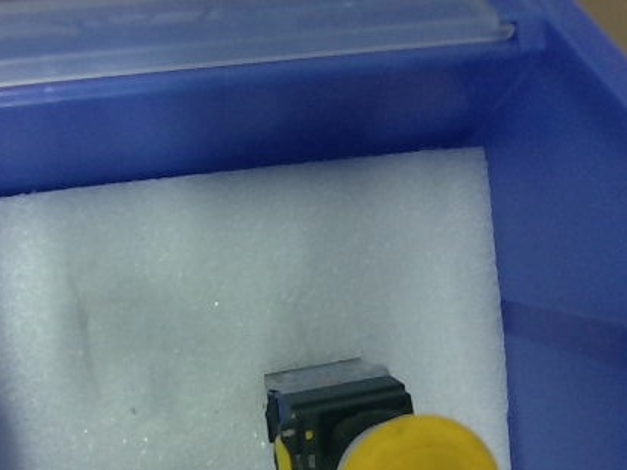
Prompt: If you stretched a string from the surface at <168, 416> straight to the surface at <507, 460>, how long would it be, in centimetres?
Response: 11.4

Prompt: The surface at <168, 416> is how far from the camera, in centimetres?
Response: 20.6

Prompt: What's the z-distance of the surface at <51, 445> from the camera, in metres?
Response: 0.198

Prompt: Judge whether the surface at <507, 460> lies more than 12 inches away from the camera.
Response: no

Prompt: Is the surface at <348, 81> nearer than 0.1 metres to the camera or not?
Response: no

